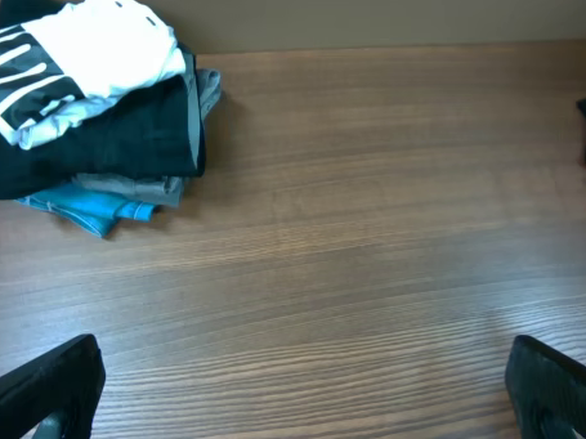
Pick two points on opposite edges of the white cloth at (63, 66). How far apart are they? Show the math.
Physical size ~ 13.2 cm
Edges: (42, 18), (86, 117)
Size in pixels = sqrt((86 - 42)**2 + (117 - 18)**2) = 108 px
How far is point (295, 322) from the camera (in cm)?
54.6
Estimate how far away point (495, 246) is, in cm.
62.8
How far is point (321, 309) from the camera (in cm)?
55.8
